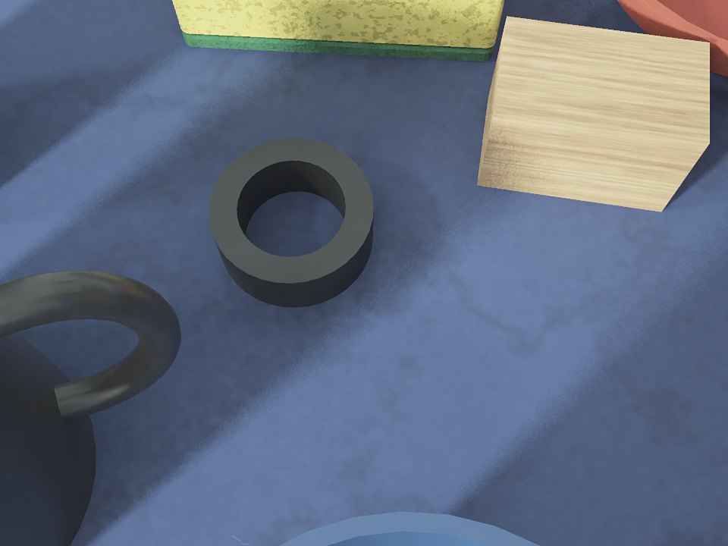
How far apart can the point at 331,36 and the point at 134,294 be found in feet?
0.463

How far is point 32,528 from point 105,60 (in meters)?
0.163

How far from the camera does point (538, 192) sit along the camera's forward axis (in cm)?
26.4

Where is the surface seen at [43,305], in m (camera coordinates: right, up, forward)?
(-0.061, -0.006, 0.157)

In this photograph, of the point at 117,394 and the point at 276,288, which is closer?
the point at 117,394

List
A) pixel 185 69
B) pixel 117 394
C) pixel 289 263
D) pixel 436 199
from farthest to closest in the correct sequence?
pixel 185 69 > pixel 436 199 > pixel 289 263 > pixel 117 394

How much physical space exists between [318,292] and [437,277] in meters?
0.038

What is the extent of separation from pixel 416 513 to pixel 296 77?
0.617 ft

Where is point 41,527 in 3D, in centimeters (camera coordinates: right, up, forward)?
(-7.8, -6.2, 20.0)

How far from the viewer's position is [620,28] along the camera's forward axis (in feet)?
0.957

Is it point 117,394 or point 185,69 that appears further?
point 185,69

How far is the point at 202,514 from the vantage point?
0.740 ft

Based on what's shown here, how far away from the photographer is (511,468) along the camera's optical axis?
230 millimetres

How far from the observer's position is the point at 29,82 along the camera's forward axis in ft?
0.929

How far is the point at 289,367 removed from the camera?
9.54 inches

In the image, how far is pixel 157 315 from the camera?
0.179 metres

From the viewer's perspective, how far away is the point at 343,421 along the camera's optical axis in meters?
0.236
